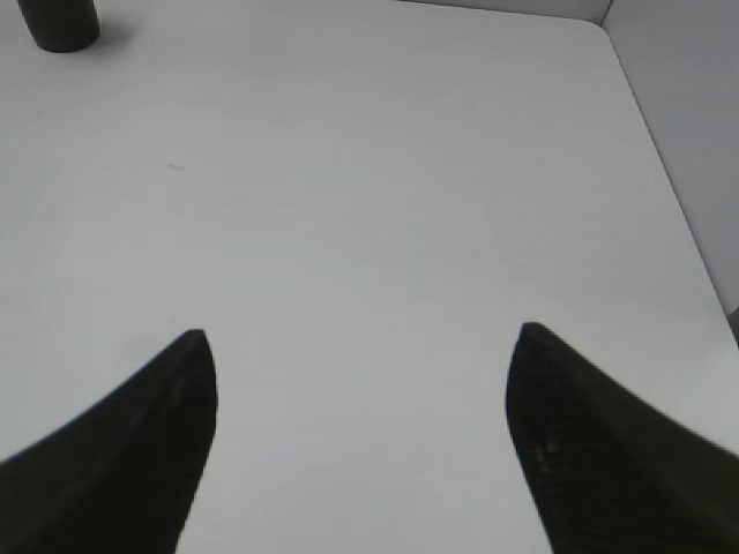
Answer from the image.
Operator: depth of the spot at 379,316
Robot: 364 mm
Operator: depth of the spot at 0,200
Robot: 397 mm
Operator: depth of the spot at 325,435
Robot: 315 mm
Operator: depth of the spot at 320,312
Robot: 363 mm
